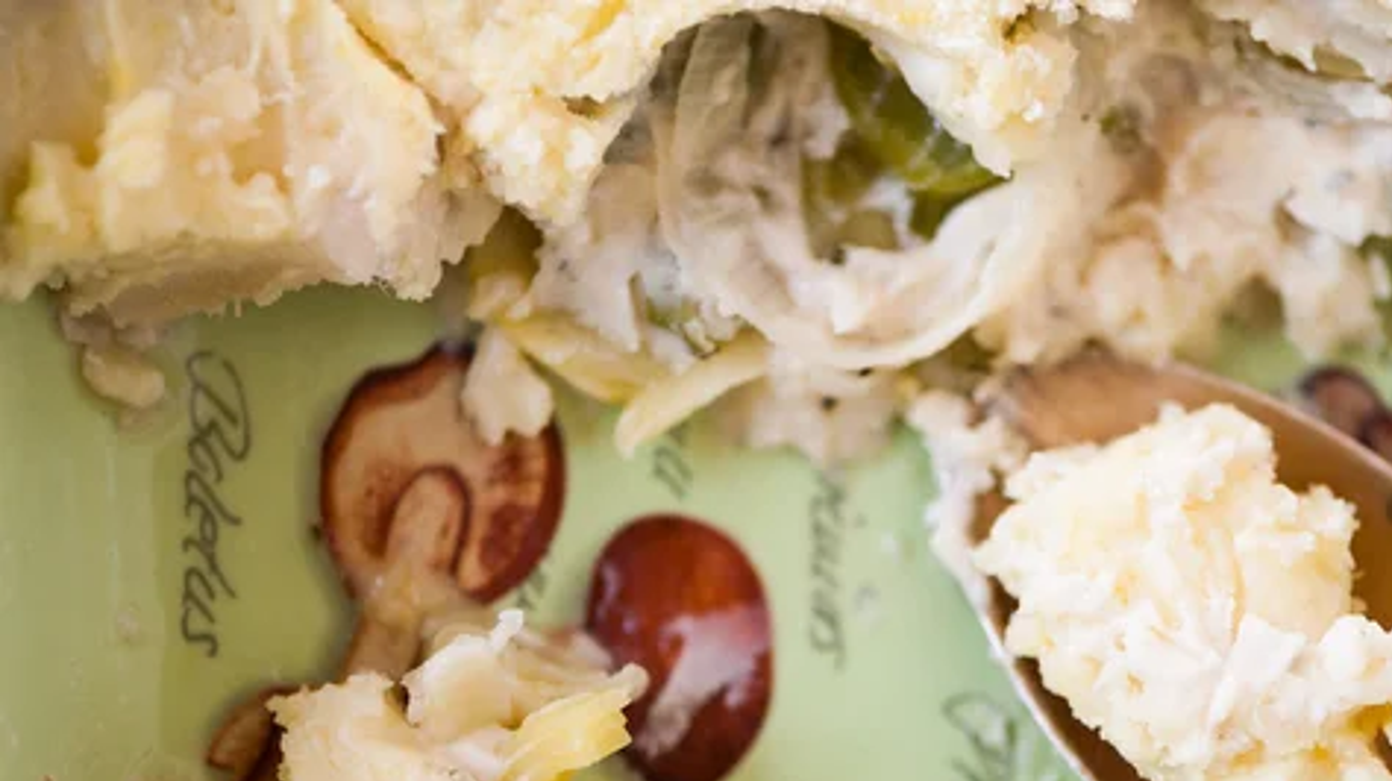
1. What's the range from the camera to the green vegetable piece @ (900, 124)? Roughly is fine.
25 cm
